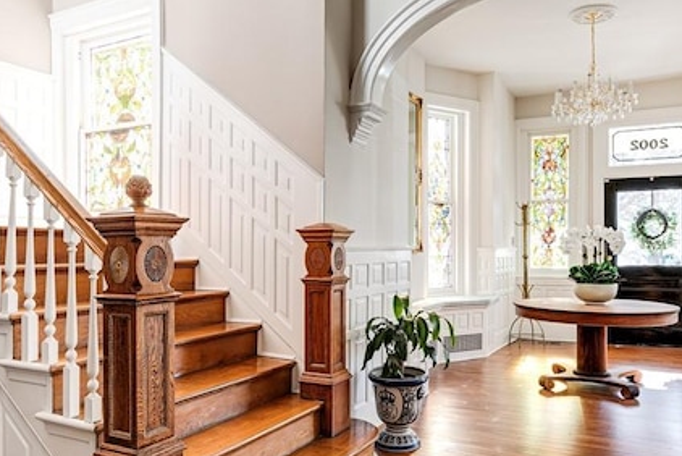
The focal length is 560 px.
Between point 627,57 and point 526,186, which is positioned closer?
point 627,57

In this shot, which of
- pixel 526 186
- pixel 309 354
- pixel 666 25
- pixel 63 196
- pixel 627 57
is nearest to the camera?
pixel 63 196

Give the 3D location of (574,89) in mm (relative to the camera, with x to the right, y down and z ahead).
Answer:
(2236, -1318, 5309)

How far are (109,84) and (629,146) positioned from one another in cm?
589

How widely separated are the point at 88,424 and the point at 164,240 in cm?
81

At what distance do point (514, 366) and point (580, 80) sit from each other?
3.51m

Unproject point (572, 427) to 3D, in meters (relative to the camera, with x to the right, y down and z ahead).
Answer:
(1.54, 1.33, 3.65)

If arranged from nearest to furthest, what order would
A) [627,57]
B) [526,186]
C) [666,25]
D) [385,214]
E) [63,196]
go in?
1. [63,196]
2. [385,214]
3. [666,25]
4. [627,57]
5. [526,186]

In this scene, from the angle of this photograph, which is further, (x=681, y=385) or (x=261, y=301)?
(x=681, y=385)

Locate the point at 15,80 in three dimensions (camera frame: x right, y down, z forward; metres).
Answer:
(-2.37, -1.08, 4.20)

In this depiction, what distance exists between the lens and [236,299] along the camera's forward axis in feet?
11.5

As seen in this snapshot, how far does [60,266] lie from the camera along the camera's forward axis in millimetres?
2841

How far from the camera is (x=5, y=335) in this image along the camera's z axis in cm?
243

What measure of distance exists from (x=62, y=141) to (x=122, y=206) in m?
0.76

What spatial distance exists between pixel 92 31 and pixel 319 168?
235 centimetres

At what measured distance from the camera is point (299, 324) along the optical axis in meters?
3.28

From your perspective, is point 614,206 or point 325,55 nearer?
point 325,55

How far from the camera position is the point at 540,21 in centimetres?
499

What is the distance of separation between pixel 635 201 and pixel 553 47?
7.90 feet

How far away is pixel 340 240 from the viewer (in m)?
3.13

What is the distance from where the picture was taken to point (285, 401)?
3040 mm

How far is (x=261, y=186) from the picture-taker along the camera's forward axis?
11.3 ft

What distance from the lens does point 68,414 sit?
2.25 metres
